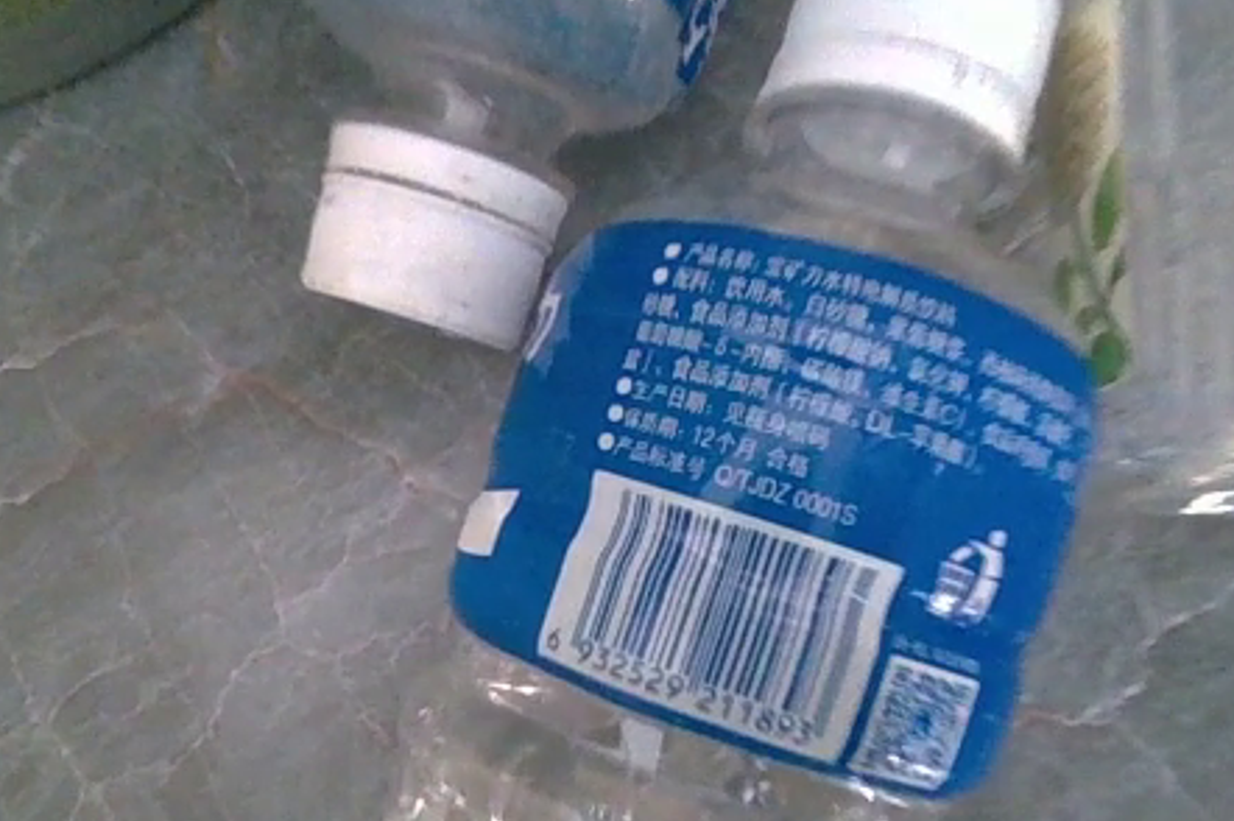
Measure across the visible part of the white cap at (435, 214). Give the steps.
Real size ~ 2.1 cm
Opposite edges: (403, 316), (457, 145)
Apparent size = sqrt((457 - 403)**2 + (316 - 145)**2) = 179 px
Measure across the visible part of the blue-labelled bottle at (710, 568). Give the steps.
Real size ~ 5.6 cm
Opposite edges: (480, 494), (1017, 667)
Apparent size = sqrt((1017 - 480)**2 + (667 - 494)**2) = 564 px
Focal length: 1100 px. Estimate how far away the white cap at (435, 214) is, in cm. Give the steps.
Depth = focal length * real size / apparent size = 1100 * 2.1 / 179 = 12.9 cm
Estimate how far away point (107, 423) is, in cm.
17.7
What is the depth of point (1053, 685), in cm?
15.3
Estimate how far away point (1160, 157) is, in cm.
11.3
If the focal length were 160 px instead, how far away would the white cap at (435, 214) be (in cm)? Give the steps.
Depth = focal length * real size / apparent size = 160 * 2.1 / 179 = 1.9 cm
